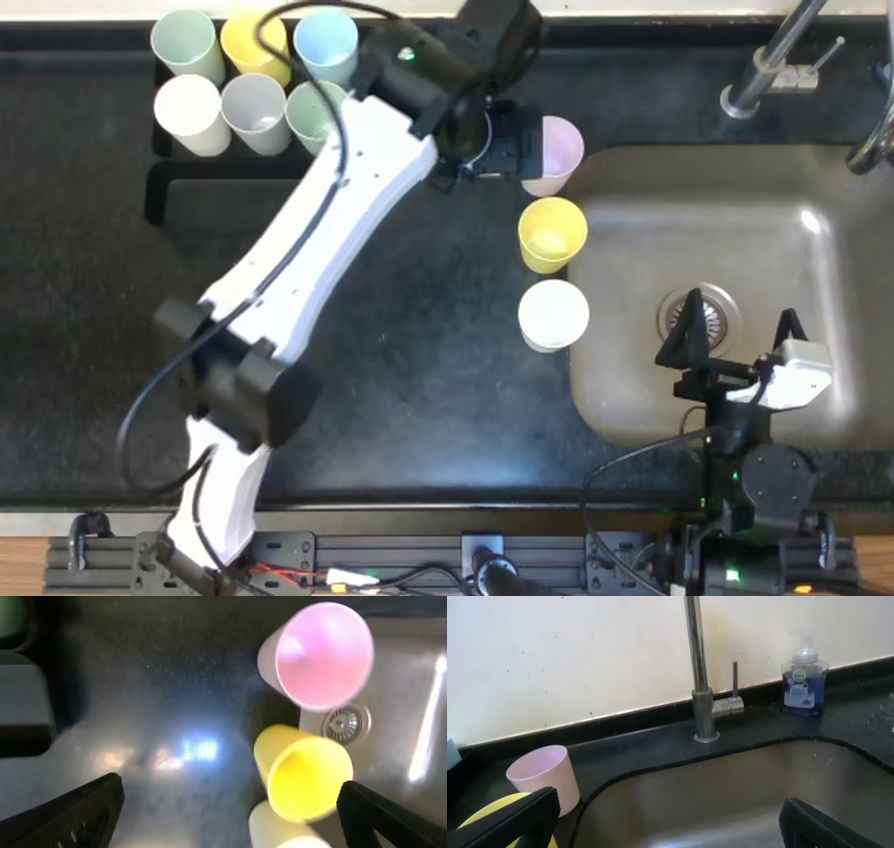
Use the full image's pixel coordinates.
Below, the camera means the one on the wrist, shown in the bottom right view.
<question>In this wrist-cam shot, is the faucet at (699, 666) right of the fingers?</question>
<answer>Yes.</answer>
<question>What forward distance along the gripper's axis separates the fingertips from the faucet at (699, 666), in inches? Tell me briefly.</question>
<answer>The faucet at (699, 666): 12.0 inches.</answer>
